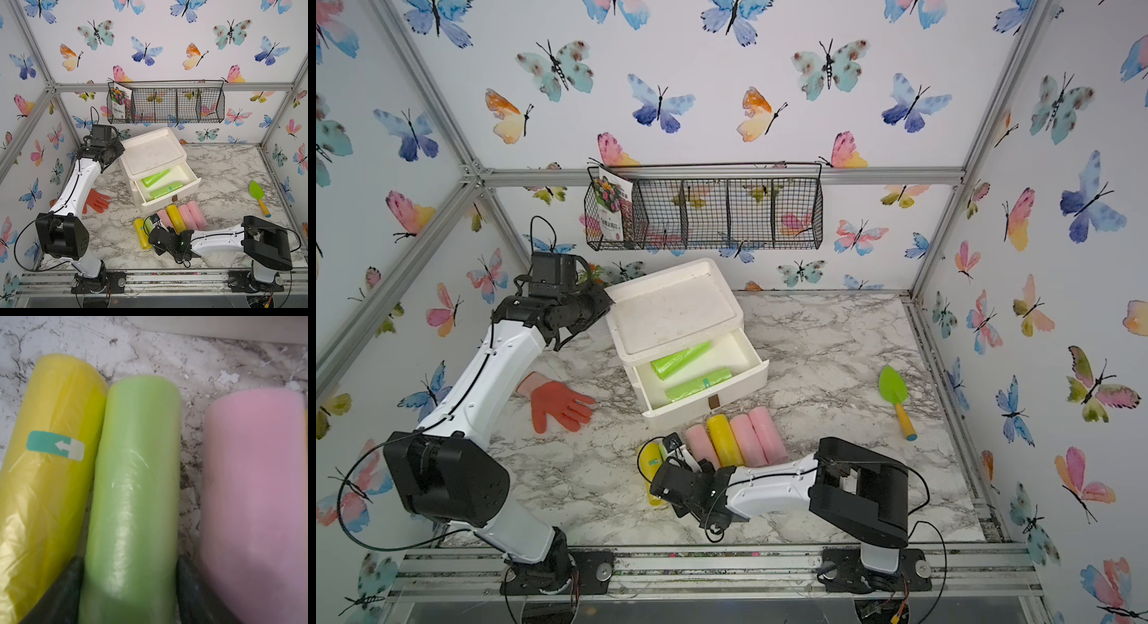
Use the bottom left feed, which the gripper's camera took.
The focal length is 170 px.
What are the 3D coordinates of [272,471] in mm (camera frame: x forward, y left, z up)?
(90, -53, -1)

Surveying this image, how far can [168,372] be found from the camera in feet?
0.477

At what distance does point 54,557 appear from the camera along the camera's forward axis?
3.03 inches

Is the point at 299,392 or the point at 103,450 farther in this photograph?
the point at 299,392

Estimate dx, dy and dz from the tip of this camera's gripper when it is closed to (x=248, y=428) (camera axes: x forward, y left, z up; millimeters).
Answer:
(2, -62, 69)

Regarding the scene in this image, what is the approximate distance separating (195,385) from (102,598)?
0.147m

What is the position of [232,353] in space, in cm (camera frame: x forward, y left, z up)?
(15.5, -6.2, 9.0)

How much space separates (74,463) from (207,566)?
0.082m

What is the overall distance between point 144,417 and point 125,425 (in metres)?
0.010

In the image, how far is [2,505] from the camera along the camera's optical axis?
69mm

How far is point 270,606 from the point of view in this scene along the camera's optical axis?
7.8 cm

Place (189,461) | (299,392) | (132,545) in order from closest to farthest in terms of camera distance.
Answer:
1. (132,545)
2. (189,461)
3. (299,392)

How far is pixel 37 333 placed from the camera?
141 mm

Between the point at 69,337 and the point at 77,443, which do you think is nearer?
the point at 77,443

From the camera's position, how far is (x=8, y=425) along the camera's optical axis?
0.401 feet

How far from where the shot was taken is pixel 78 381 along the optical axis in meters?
0.088

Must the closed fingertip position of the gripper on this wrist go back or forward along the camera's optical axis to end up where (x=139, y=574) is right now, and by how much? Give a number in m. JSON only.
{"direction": "back", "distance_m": 0.019}

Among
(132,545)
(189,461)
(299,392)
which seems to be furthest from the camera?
(299,392)

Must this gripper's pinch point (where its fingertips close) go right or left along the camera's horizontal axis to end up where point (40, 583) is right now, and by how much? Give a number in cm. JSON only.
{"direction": "left", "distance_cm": 3.6}

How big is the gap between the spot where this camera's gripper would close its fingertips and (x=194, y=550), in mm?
49

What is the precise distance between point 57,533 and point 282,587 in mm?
99

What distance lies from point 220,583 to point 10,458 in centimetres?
11.3

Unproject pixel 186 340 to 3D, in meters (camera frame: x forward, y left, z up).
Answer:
(0.153, -0.026, 0.103)

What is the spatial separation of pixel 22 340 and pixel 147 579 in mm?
203

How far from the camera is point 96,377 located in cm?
9.7

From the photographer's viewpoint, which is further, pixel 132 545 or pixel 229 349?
pixel 229 349

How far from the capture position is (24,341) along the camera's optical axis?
138mm
